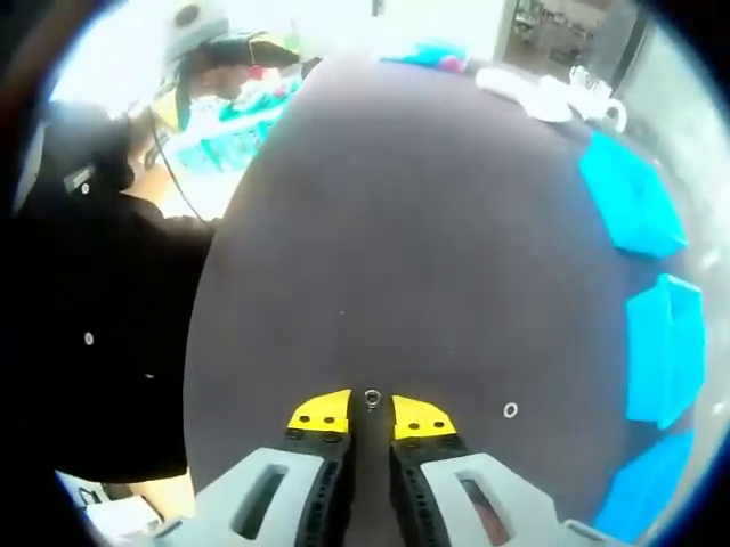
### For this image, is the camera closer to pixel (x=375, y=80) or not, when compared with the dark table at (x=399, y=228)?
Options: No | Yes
No

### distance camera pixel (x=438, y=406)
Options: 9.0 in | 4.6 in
4.6 in

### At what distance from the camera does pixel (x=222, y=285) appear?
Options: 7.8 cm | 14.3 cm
14.3 cm

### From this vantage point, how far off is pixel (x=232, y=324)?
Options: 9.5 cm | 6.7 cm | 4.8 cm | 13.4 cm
13.4 cm

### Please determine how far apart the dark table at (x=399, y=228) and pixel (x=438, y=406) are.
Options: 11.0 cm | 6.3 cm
11.0 cm

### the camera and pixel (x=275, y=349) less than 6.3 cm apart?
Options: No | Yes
No

